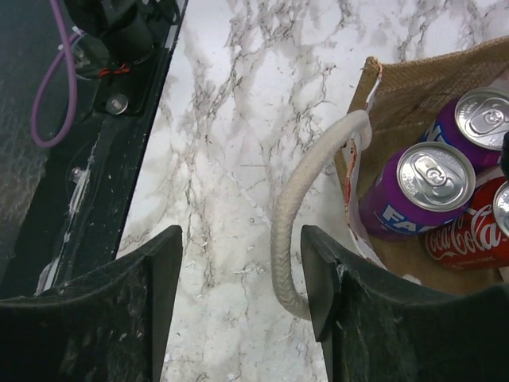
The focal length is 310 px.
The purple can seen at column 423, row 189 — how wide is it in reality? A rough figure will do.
62 millimeters
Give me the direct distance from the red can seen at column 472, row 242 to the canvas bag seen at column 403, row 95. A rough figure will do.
126 millimeters
